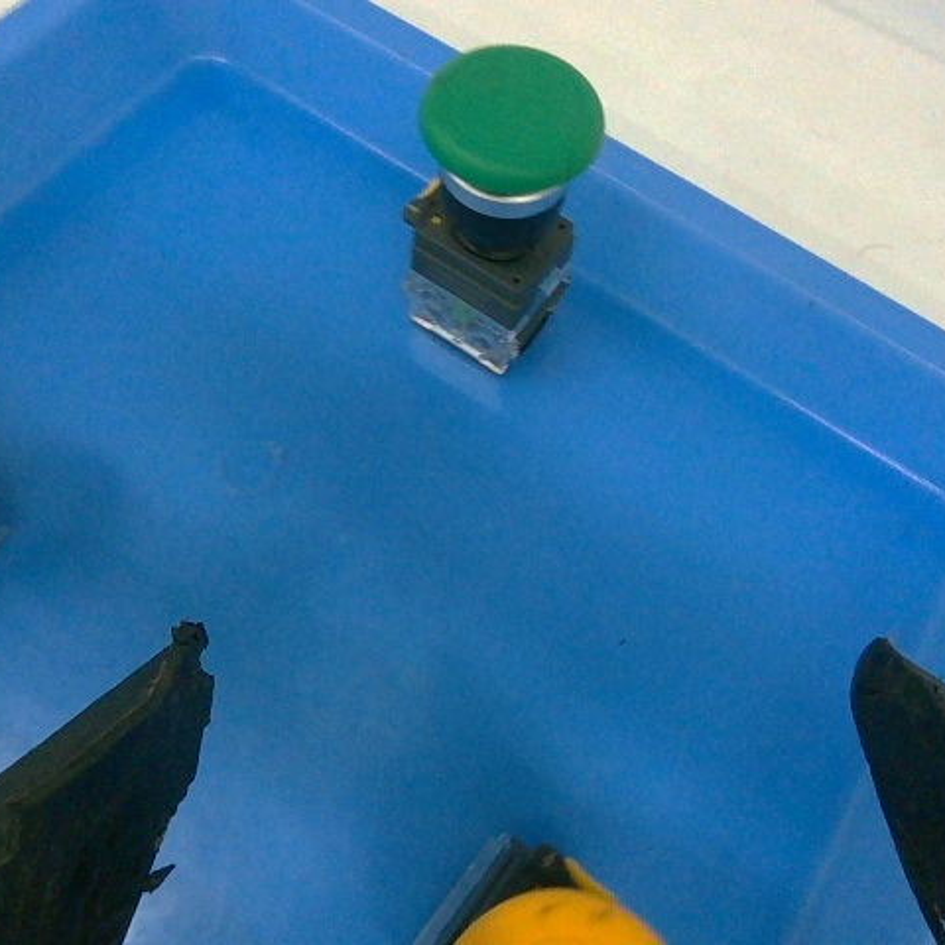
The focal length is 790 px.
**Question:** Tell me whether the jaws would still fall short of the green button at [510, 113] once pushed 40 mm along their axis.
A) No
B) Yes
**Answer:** B

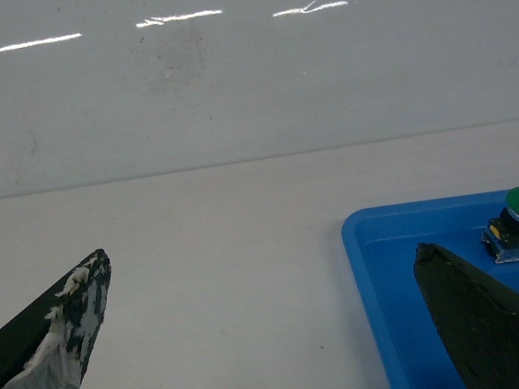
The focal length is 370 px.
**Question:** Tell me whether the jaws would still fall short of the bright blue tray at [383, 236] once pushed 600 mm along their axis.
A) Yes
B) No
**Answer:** B

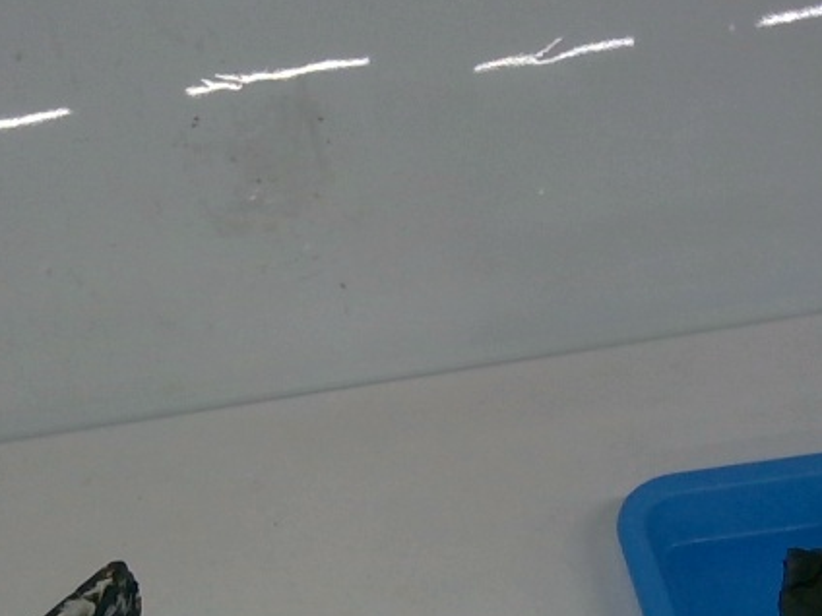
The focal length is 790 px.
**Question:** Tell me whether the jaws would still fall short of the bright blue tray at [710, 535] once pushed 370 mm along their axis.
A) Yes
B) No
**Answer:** B

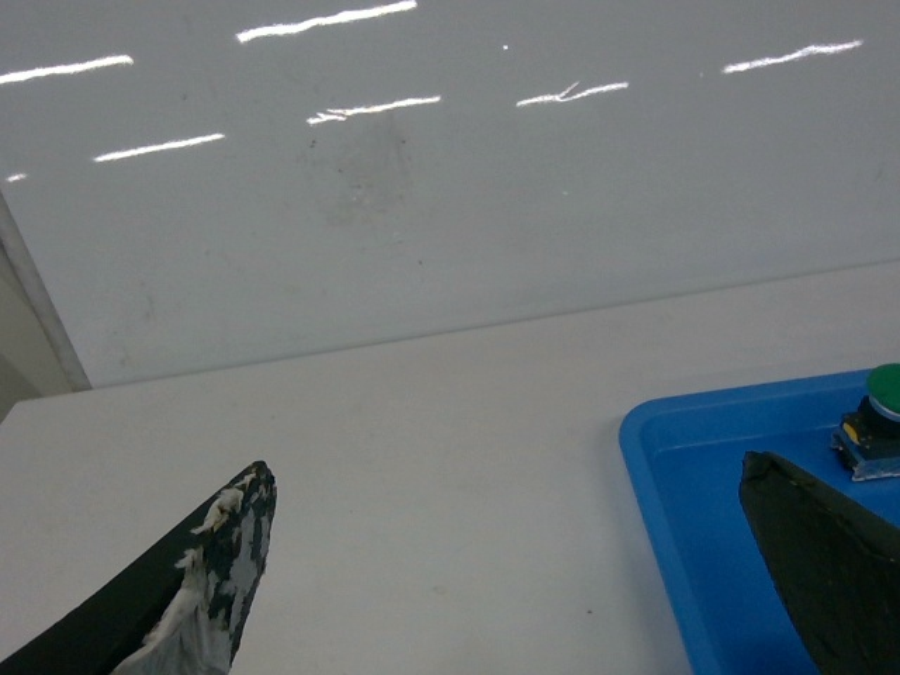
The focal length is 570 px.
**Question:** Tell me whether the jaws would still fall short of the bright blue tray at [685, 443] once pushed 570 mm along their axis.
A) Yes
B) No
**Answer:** B

